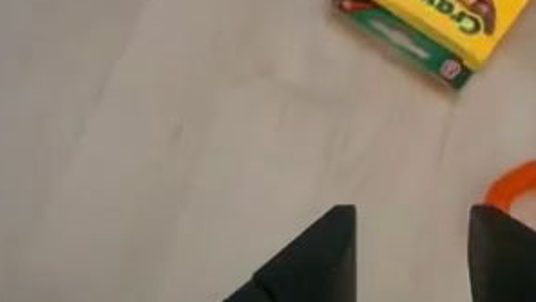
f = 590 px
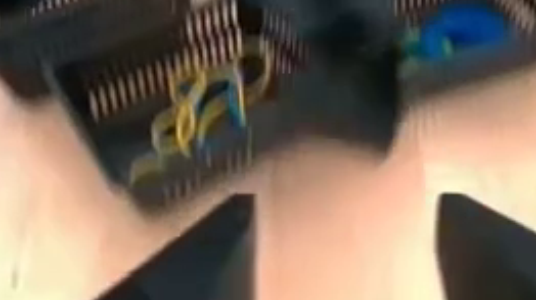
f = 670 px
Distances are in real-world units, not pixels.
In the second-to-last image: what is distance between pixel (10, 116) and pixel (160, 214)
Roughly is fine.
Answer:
8 cm
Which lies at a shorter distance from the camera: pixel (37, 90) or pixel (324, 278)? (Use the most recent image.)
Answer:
Pixel (324, 278)
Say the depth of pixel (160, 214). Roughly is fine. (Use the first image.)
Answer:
23 cm
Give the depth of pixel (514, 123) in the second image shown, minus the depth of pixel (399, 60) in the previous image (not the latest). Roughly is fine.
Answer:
19 cm
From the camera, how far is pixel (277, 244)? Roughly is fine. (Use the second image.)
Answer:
38 cm
